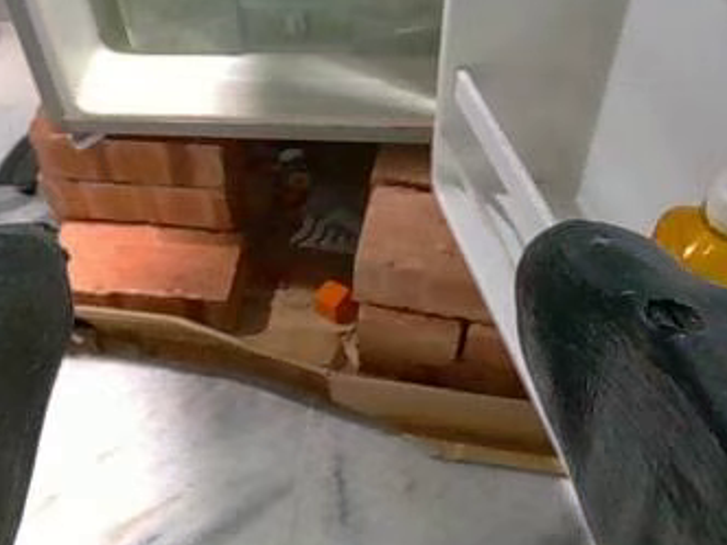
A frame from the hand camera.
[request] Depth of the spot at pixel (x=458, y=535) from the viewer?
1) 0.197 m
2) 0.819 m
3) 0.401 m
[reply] 2) 0.819 m
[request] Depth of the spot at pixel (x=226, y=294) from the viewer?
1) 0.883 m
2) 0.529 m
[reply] 1) 0.883 m
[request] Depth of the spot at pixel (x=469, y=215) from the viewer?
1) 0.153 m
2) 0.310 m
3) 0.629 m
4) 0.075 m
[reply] 3) 0.629 m
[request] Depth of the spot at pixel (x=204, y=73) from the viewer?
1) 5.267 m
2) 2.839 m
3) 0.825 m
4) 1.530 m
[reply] 3) 0.825 m
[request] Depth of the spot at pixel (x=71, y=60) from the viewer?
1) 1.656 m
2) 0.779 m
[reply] 2) 0.779 m
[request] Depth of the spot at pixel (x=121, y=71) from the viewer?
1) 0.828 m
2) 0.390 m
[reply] 1) 0.828 m
